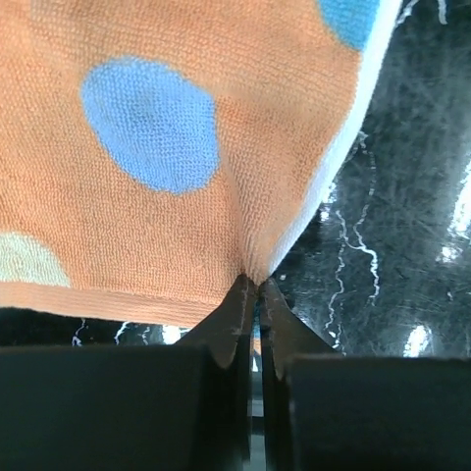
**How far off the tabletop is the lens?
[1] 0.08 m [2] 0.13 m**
[2]

